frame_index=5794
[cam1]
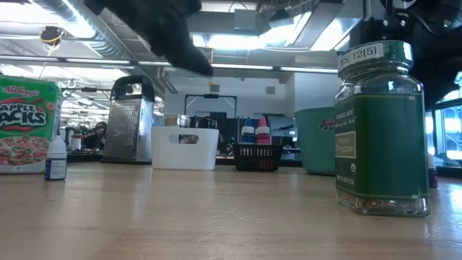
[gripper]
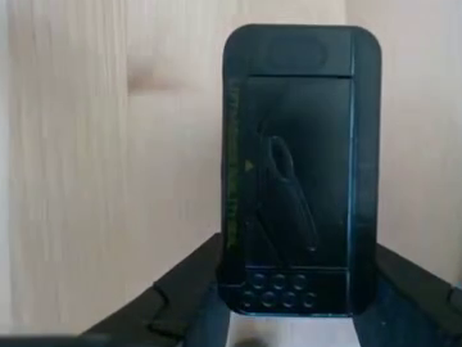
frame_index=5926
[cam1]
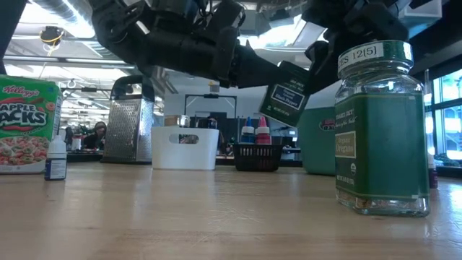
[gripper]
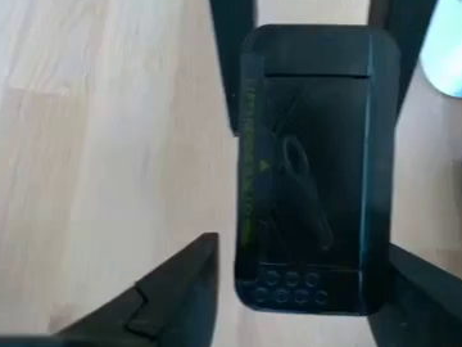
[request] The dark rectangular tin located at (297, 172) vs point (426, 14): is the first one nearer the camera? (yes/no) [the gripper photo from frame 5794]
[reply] yes
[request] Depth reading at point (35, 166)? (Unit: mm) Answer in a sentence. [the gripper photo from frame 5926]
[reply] The estimated depth of point (35, 166) from the camera is 231 millimeters.
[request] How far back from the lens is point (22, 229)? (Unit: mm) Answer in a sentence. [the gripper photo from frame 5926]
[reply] The depth of point (22, 229) is 219 millimeters.
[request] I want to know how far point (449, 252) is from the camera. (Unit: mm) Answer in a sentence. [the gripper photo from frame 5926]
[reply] The range from the camera to point (449, 252) is 251 millimeters.
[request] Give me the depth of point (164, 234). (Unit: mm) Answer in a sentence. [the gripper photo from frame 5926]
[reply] Relative to the camera, point (164, 234) sits at a depth of 229 millimeters.
